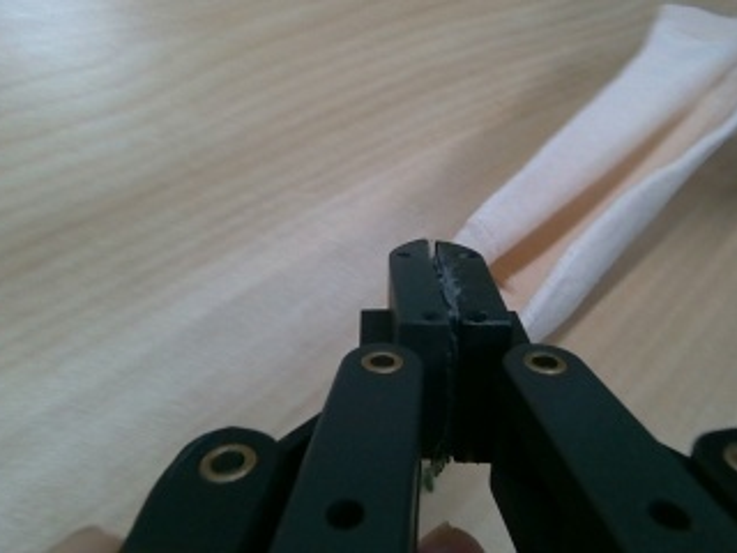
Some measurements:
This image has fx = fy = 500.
Measured point to point, pixel 284,256 and the cloth at 632,148 are 5.2 in apart.
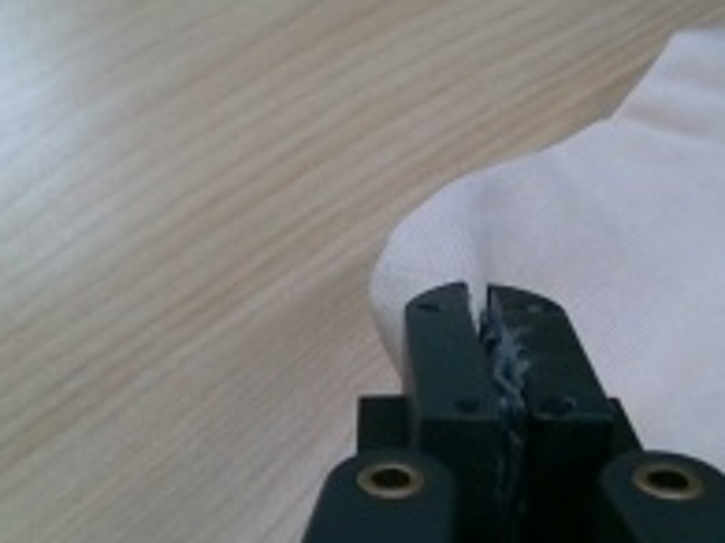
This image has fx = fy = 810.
Measured point to point, pixel 184,42 and pixel 451,146 are 3.1 in apart.
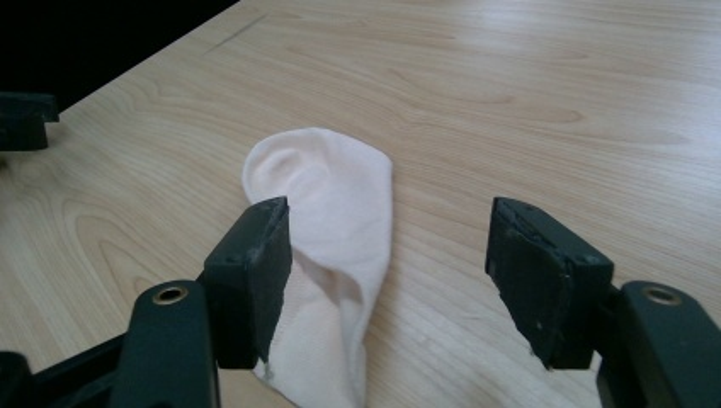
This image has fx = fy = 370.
Measured point to point, the pale sock at 329,247 and pixel 337,313 are 1.5 in apart.
